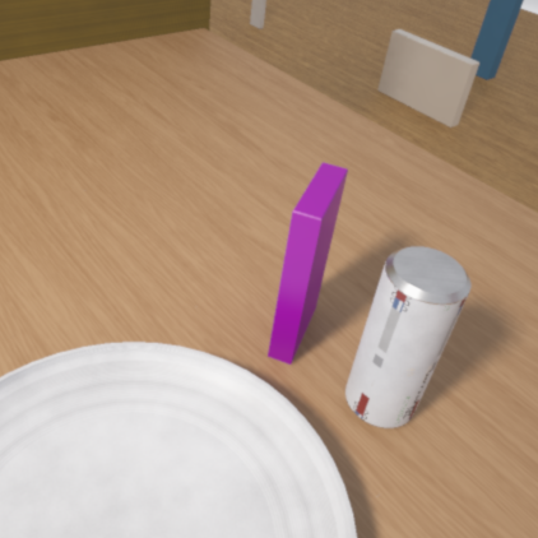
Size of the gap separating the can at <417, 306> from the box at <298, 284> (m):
0.046 meters
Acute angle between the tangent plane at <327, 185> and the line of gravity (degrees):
90 degrees
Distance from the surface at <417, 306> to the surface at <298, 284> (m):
0.093 meters
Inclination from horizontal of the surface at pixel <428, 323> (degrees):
90 degrees
